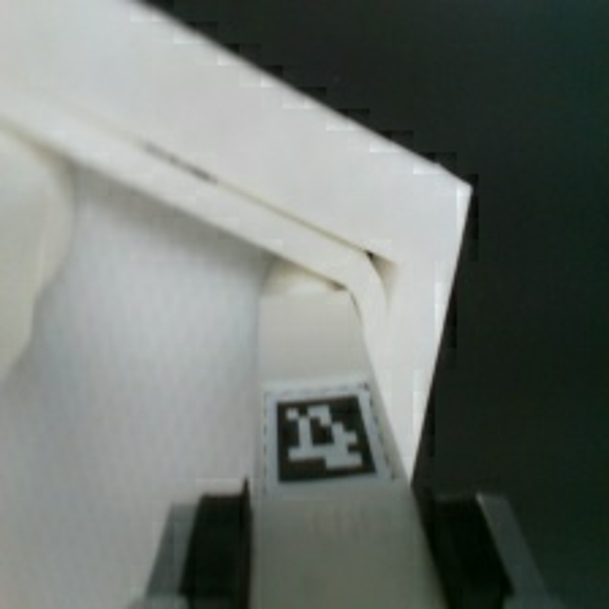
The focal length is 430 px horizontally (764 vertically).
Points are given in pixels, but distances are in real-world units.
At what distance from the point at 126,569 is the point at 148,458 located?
0.03m

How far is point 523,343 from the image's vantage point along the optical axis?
188 mm

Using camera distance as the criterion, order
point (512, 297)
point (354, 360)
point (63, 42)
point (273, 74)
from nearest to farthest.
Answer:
point (354, 360) < point (63, 42) < point (273, 74) < point (512, 297)

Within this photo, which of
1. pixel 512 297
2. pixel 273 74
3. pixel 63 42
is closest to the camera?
pixel 63 42

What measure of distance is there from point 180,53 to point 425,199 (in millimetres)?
82

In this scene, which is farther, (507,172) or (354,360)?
(507,172)

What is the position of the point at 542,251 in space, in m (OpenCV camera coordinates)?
(0.098, -0.011, 0.182)

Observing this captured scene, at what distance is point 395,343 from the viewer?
0.15 metres

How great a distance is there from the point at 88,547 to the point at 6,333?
0.259ft

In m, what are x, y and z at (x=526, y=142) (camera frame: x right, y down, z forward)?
(0.087, -0.035, 0.173)

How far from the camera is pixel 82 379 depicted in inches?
6.64

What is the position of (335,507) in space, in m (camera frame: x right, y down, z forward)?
(0.005, 0.020, 0.074)

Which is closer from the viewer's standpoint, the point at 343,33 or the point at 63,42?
the point at 63,42

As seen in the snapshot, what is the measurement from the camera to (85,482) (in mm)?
176

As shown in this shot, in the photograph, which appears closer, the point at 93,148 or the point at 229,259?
the point at 93,148

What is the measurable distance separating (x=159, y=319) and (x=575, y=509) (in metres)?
0.20

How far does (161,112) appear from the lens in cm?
13.1

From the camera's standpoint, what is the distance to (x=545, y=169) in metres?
0.18

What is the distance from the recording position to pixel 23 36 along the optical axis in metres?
0.12

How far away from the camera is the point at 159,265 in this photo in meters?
0.16

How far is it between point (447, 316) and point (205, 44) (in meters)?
0.11

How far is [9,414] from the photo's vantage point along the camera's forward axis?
168 mm

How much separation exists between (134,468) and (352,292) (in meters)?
0.10
